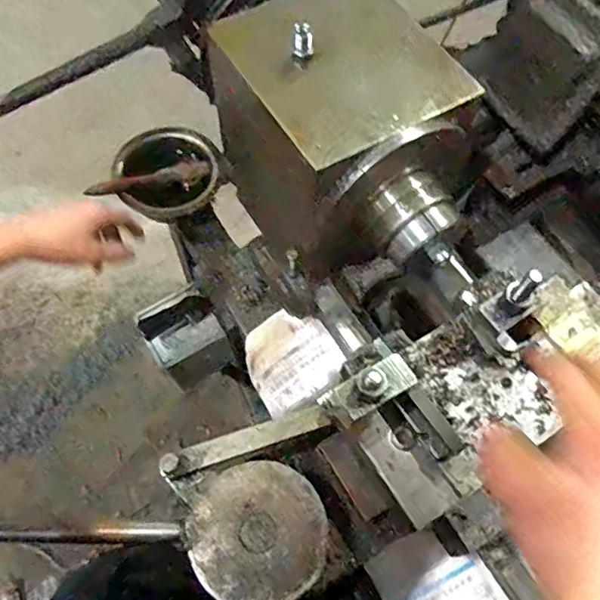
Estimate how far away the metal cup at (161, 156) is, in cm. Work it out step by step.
Edges: (111, 174), (223, 174)
Physical span ≈ 14.2 cm
Span in the image = 223 - 111 = 112 px
Focal length ≈ 560 px
Depth = focal length * physical span / span in the image = 560 * 14.2 / 112 = 71.0 cm
